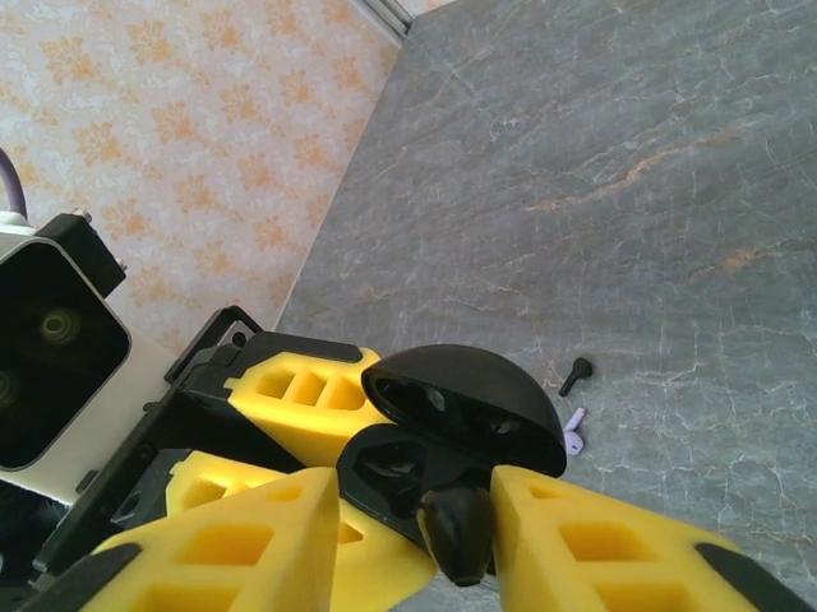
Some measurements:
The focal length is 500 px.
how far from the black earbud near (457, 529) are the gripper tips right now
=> About 1.3 centimeters from the black earbud near (457, 529).
